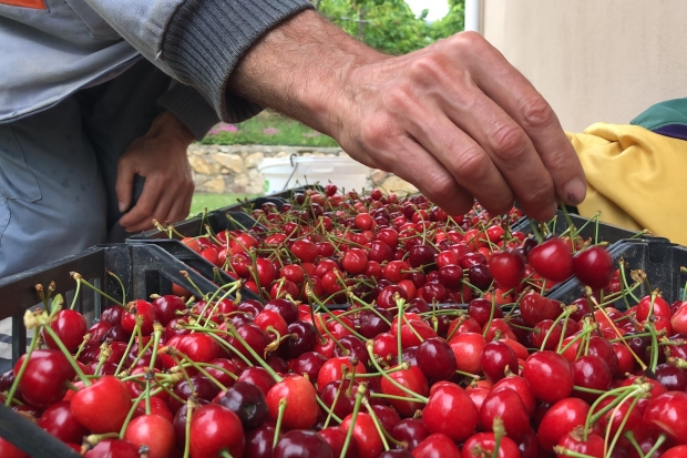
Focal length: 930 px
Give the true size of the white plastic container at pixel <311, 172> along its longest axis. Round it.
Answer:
0.3 m
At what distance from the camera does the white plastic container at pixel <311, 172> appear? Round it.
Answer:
2.4 m
